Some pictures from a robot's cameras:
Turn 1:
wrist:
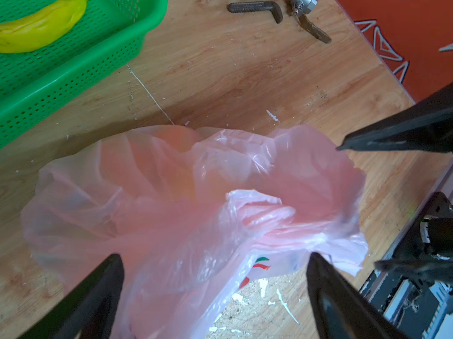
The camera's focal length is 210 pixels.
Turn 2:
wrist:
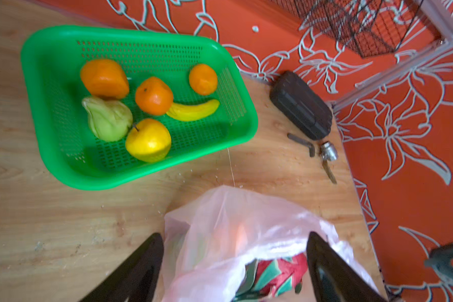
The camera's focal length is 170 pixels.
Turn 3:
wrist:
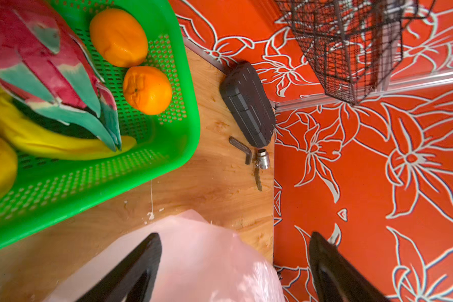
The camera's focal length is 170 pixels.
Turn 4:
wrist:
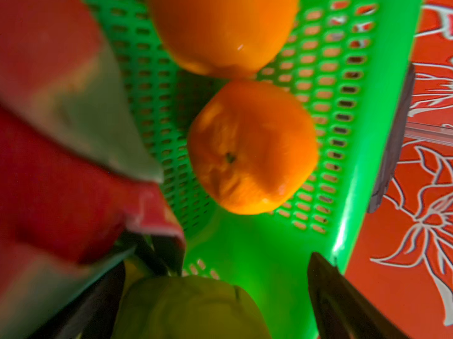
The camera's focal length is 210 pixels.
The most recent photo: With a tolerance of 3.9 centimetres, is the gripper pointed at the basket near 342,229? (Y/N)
N
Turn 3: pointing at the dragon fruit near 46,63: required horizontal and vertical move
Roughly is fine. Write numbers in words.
left by eighteen centimetres, up by eight centimetres
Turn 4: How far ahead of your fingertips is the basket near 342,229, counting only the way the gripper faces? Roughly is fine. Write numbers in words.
four centimetres
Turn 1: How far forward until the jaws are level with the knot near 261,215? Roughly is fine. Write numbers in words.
four centimetres
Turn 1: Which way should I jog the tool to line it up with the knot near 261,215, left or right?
right
